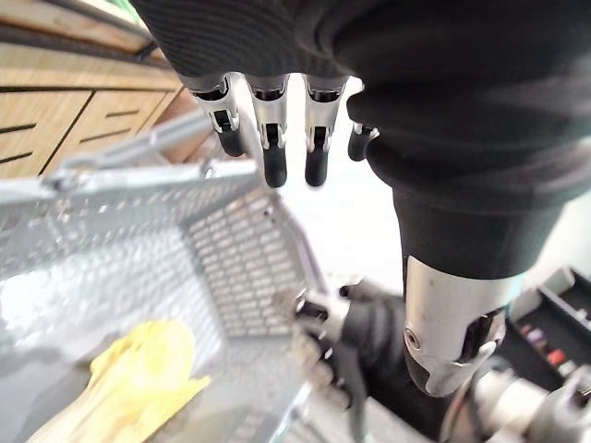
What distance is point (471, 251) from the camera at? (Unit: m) Around 0.079 metres.
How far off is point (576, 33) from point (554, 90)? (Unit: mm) Around 9 millimetres.
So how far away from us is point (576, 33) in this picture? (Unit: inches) Around 1.5 inches.
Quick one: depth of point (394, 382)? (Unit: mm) Around 197 millimetres.
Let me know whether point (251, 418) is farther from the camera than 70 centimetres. No.
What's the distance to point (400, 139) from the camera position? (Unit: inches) Around 2.5 inches.
